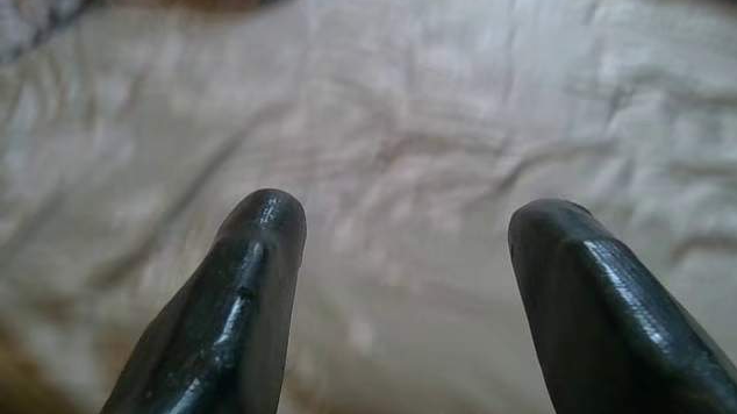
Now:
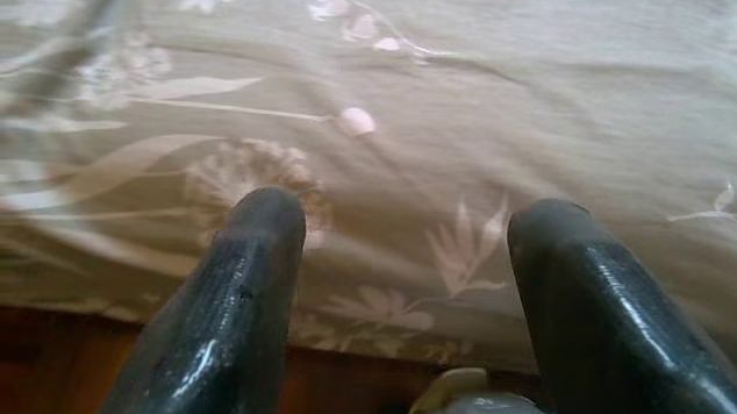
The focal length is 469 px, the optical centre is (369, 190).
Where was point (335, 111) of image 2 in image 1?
[345, 320]
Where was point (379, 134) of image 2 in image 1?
[379, 346]
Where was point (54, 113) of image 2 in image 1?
[119, 289]
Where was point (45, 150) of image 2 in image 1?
[103, 319]
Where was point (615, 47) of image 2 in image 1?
hidden
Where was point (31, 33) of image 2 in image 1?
[120, 222]
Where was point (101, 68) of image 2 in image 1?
[165, 257]
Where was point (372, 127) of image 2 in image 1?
[374, 339]
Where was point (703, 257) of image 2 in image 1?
out of view
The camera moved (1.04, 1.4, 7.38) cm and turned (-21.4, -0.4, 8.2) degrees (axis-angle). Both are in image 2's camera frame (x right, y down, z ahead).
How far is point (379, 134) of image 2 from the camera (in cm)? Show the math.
In image 1: (379, 346)
Lens distortion: small
With the camera's turn undone = (379, 346) rotated by (21.4, 0.4, -8.2) degrees = (391, 163)
Parallax in y = 163 − 134 = 29 px
Pixels from centre = 163 − 190 = -27 px
Depth = (focal length × move down − pixels from centre × move ahead) / parallax = (469 × 1.4 − (-27) × 7.38) / 29 = (656.6 − (-199.26)) / 29 = 855.86 / 29 = 29.5 cm
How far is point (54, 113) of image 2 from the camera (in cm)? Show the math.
In image 1: (119, 289)
Lens distortion: small
With the camera's turn undone = (119, 289) rotated by (21.4, 0.4, -8.2) degrees = (132, 146)
Parallax in x = 132 − 54 = 78 px
Pixels from centre = 132 − 369 = -237 px
Depth = (focal length × move right − pixels from centre × move ahead) / parallax = (469 × 1.04 − (-237) × 7.38) / 78 = (487.76 − (-1749.06)) / 78 = 2236.82 / 78 = 28.7 cm
